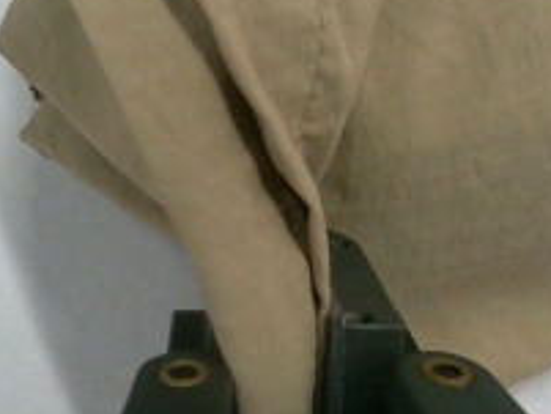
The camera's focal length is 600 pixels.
Q: Let me know the depth of the surface at (245, 154).
A: 8.0 centimetres
Q: What's the camera's distance to the surface at (248, 132)?
A: 8.1 centimetres
Q: Is the surface at (289, 302) less than 10 centimetres from the camera? Return a boolean.
A: true
Q: distance from camera to the surface at (239, 135)?
A: 8.0 centimetres
Q: How far does the surface at (483, 327) lie from the point of view of this shot?
A: 11.9 centimetres
